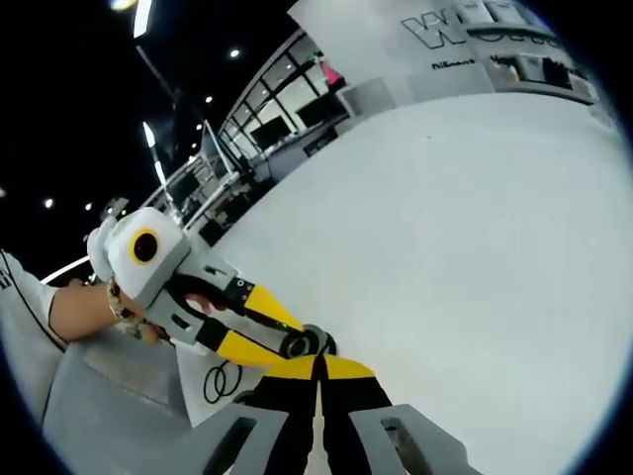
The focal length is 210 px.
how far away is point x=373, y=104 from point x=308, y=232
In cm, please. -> around 167.4 centimeters
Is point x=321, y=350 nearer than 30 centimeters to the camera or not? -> yes
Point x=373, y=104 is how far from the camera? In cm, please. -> around 136.5 centimeters
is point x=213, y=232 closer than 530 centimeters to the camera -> yes
